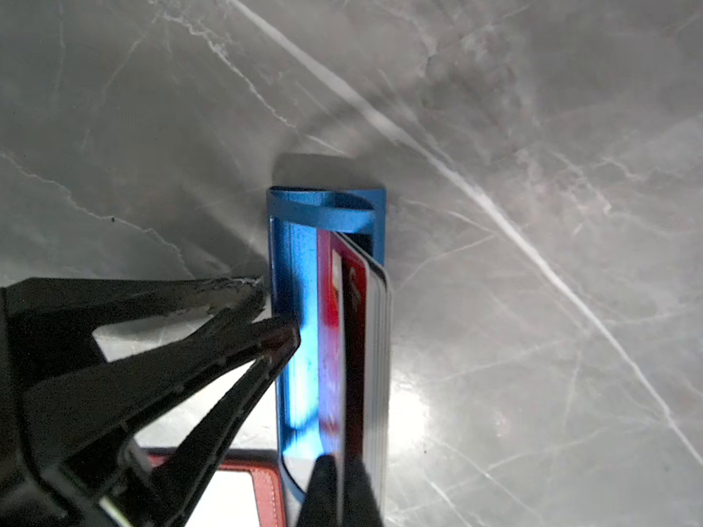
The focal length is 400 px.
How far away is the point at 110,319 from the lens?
0.129 meters

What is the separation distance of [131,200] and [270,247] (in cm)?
6.5

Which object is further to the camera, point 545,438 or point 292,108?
point 545,438

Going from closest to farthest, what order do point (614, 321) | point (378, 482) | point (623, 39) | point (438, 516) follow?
point (378, 482) < point (623, 39) < point (614, 321) < point (438, 516)

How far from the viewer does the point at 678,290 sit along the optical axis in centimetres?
15.9

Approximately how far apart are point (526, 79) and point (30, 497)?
17.7 centimetres

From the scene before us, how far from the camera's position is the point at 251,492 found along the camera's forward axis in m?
0.196

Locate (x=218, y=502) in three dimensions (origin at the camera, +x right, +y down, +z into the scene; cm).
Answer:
(-6.6, 11.0, 19.8)

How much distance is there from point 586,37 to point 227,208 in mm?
138

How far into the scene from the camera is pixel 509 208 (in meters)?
0.153

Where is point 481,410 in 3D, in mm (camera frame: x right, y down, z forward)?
(54, 58, 177)

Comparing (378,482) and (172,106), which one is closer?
(378,482)

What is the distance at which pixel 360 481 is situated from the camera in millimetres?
84

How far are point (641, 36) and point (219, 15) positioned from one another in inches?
5.61

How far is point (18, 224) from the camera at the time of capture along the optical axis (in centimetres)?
16.7

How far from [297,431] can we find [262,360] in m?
0.039

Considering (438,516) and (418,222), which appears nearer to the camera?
(418,222)

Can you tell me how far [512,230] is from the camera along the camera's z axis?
0.155 meters

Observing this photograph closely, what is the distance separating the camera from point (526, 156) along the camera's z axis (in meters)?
0.148

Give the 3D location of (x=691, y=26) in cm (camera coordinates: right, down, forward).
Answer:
(10.8, -7.1, 13.5)

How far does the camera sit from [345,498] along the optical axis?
8.1cm

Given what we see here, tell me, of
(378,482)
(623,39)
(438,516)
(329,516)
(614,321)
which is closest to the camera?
(329,516)

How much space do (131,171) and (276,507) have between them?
0.527 feet
